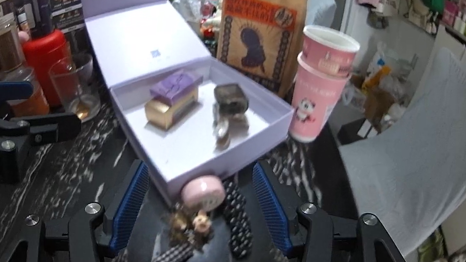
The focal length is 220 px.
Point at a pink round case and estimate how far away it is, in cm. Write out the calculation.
Pixel: (204, 193)
Opposite edges: (182, 203), (224, 186)
Size in pixels = √((224 − 182)² + (203 − 186)²) = 45 px
Physical size ≈ 5.0 cm
Depth = focal length × physical size ÷ size in pixels = 220 × 5.0 ÷ 45 = 24.4 cm
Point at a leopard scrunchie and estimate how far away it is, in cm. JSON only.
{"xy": [189, 225], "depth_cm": 22.0}
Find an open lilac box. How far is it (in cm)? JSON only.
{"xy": [169, 169], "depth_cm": 30.0}
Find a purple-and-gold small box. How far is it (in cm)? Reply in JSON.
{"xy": [171, 99], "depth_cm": 34.5}
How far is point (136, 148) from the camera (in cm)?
32.9
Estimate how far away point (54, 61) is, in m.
0.362
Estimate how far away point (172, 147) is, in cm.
33.3
